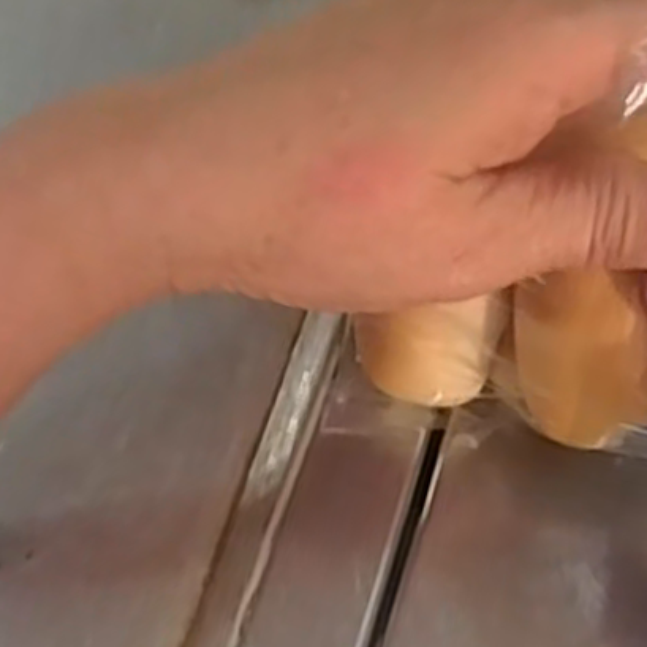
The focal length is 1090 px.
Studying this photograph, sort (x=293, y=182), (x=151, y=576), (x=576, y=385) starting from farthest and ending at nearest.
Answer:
1. (x=151, y=576)
2. (x=576, y=385)
3. (x=293, y=182)

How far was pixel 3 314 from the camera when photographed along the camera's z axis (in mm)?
199

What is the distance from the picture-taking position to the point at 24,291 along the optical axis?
199 millimetres

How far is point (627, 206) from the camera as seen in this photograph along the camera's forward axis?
0.210 meters

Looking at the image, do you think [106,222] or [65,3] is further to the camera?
[65,3]

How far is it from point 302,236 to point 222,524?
0.108 meters

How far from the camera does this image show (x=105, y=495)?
0.283 m

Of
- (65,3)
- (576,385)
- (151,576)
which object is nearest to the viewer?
(576,385)

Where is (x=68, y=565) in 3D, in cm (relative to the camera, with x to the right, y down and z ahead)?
(-6.3, 6.0, 27.6)

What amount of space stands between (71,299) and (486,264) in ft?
0.255

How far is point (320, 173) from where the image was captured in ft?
0.636

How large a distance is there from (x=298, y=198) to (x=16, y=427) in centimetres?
13.3

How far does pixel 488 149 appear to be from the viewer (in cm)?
19.9

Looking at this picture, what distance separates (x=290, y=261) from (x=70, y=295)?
4.1 cm

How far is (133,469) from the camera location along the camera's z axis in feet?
0.939

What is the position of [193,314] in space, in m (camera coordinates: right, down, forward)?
(-0.036, -0.003, 0.305)

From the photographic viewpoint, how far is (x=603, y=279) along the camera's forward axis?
0.775 feet

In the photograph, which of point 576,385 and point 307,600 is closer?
point 576,385

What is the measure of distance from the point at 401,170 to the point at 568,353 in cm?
7.4

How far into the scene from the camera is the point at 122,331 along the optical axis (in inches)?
11.92

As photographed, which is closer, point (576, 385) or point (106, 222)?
point (106, 222)

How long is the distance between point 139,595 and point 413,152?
0.458 feet

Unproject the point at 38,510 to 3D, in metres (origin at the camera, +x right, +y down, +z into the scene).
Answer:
(-0.072, 0.047, 0.281)
